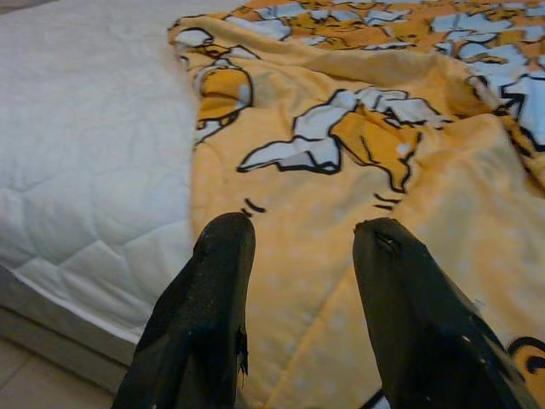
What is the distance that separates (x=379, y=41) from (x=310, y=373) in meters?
0.712

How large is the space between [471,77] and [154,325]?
0.452 metres

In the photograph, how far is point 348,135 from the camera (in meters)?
0.423

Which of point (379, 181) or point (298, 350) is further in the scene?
point (379, 181)

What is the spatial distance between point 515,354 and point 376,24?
822 millimetres

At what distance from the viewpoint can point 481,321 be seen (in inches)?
2.50

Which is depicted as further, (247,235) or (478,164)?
(478,164)

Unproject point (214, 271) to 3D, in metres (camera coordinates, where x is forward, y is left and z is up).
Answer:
(0.069, 0.013, -0.013)

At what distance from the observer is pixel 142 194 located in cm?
41.4

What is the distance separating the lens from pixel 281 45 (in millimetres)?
567

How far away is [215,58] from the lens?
575 millimetres

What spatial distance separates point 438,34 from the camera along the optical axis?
0.782 meters

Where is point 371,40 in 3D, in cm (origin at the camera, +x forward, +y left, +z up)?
(75.4, -20.4, 36.4)

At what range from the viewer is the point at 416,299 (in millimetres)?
65

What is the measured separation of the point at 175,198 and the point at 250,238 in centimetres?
32.8

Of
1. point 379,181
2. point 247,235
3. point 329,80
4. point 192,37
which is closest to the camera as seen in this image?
point 247,235

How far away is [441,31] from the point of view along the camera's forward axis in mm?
801

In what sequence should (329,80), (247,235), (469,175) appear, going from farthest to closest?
(329,80) → (469,175) → (247,235)

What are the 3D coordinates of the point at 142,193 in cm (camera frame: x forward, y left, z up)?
(41.5, 16.4, 1.5)

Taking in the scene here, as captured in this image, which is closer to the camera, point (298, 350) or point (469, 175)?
point (298, 350)

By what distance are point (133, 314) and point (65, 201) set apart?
16.8cm

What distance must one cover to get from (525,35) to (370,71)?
46.0 cm

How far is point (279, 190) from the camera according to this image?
14.52 inches
